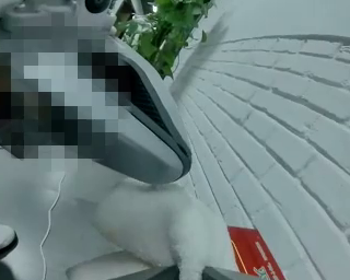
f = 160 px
lens-to-surface at (338, 108) distance: 224 mm
camera-to-surface at (233, 174) distance: 404 mm
straight-line distance the cloth at (187, 273) to the surface at (336, 231): 232 mm
